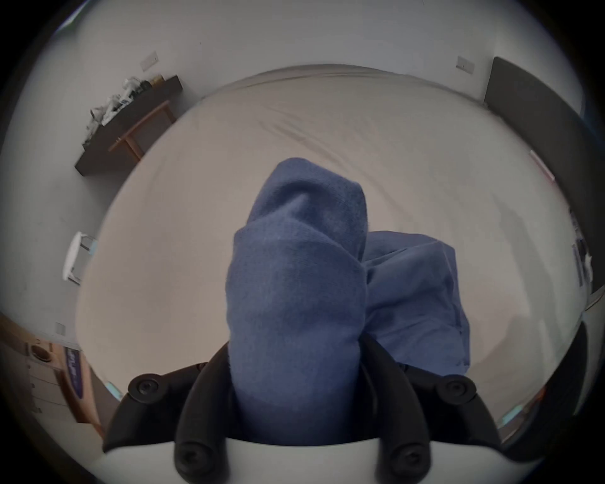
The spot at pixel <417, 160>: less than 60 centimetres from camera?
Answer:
yes
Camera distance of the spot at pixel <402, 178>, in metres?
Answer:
Roughly 0.229 metres.
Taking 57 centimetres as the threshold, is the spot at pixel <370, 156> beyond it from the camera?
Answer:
no
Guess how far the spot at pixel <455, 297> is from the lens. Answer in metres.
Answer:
It's about 0.135 metres away.
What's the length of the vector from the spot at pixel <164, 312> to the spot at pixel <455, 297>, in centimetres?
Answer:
Roughly 33.8 centimetres in a straight line.
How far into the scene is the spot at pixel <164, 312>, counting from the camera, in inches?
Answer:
About 6.8 inches.
